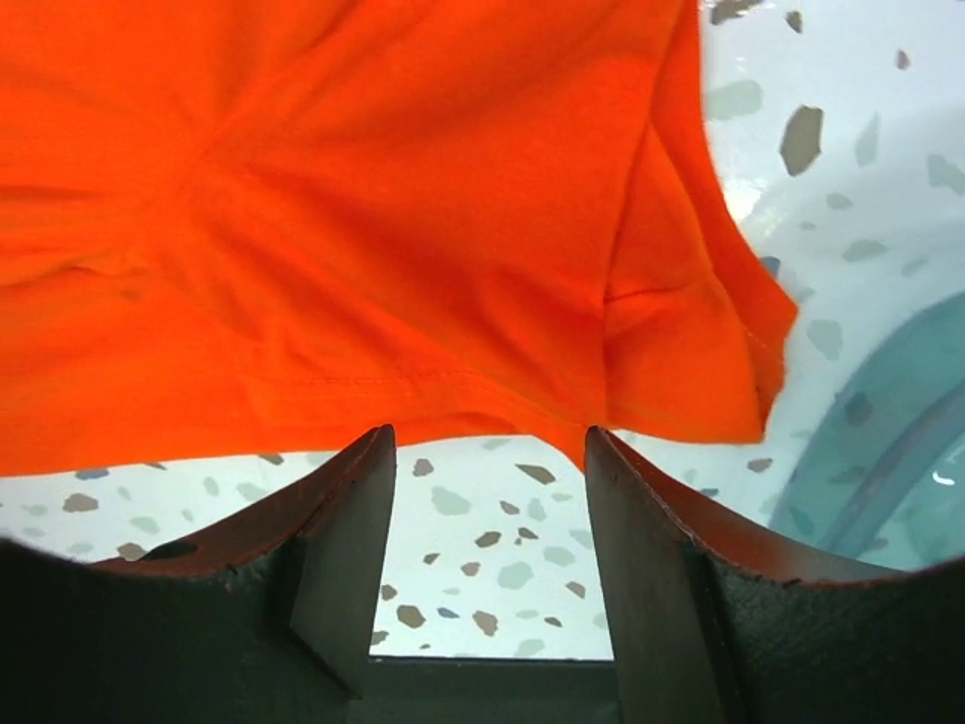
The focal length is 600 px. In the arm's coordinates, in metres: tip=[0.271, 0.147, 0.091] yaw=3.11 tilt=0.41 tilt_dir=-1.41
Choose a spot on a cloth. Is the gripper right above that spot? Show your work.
Cloth: pixel (299, 225)
Going straight down, the gripper lands at: (507, 335)
Offset right in the image ≈ -0.068 m
Offset up in the image ≈ 0.038 m
Image right, in the arm's axes = (cos(yaw), sin(yaw)) = (cos(3.11), sin(3.11)) = (-1.000, 0.032)
Image up, in the arm's axes = (-sin(yaw), cos(yaw)) = (-0.032, -1.000)
Move = offset right * image right + offset up * image up = -0.068 * (-1.000, 0.032) + 0.038 * (-0.032, -1.000) = (0.067, -0.040) m
New position = tip + move = (0.271, 0.147) + (0.067, -0.040) = (0.338, 0.107) m
Length of the move = sqrt(0.067^2 + (-0.040)^2) = 0.078 m
Lined up (within 0.02 m)? 0.078 >= 0.02, so no
